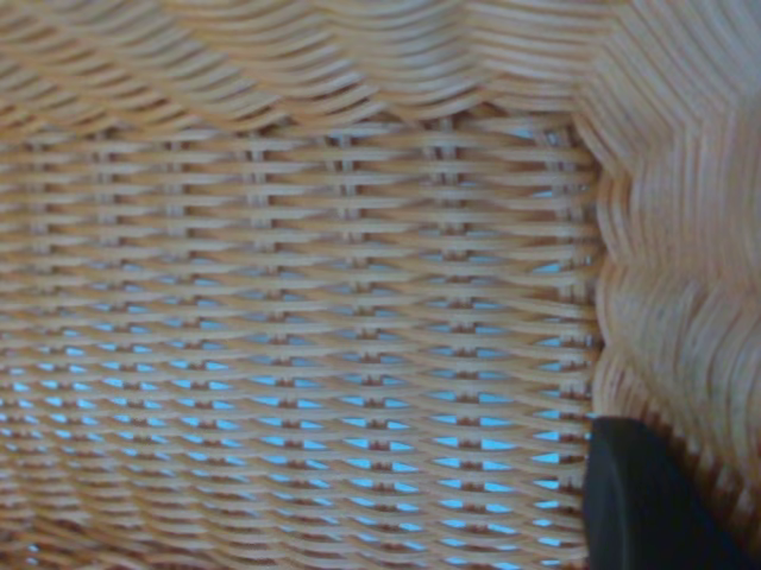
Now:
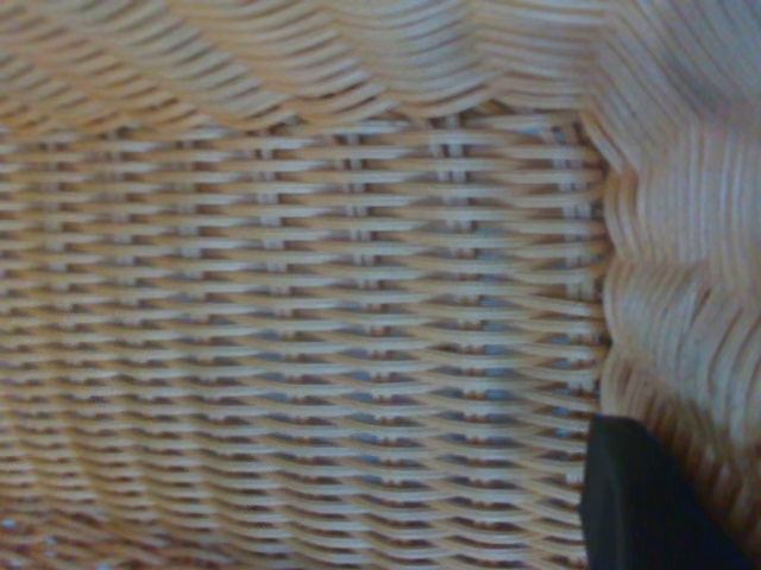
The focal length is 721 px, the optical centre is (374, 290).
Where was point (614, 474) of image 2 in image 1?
on the gripper
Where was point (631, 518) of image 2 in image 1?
on the gripper
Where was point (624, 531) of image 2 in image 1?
on the gripper
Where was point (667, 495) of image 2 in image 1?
on the gripper
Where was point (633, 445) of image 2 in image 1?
on the gripper
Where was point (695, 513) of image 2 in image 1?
on the gripper
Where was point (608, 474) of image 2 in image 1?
on the gripper
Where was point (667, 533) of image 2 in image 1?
on the gripper
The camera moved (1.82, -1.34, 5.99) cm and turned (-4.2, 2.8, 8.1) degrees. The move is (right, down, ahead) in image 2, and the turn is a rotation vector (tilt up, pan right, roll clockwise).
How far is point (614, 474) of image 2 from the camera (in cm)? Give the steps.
In image 1: it moves with the camera, so can't triangulate
Depth by eye ≈ 10.7 cm
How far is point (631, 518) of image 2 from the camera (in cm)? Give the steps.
In image 1: it moves with the camera, so can't triangulate
Depth by eye ≈ 9.3 cm
